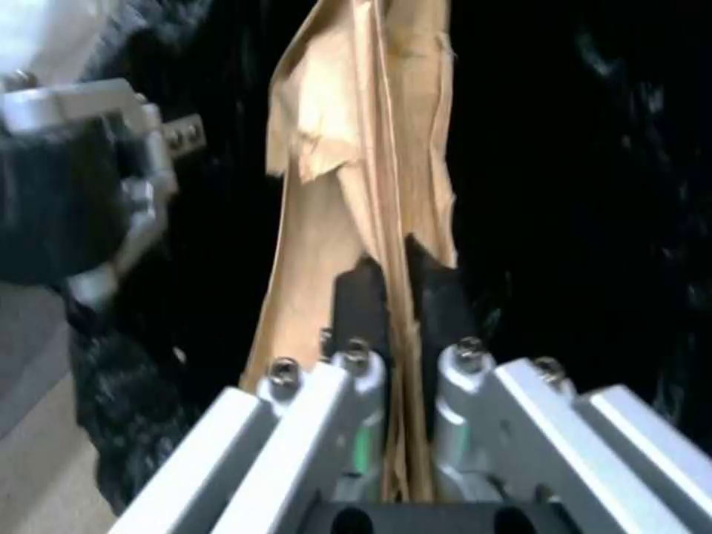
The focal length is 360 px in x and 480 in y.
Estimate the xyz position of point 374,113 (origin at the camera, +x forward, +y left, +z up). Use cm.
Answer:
(13.6, -0.7, 4.4)

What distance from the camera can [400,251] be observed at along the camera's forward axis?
132 millimetres

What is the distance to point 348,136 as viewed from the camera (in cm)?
14.4

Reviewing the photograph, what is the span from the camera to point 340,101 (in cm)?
14.6

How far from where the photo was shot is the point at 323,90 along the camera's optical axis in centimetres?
14.8

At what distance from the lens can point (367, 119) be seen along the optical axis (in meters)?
0.136

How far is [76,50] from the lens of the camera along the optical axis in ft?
1.290

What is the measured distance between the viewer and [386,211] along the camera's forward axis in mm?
137

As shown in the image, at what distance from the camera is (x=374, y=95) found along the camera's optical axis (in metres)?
0.136

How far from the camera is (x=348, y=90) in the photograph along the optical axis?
144mm

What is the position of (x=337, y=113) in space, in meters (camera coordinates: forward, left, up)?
(0.146, 0.008, 0.047)

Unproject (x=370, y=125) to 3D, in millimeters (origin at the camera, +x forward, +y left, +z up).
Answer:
(136, -5, 40)
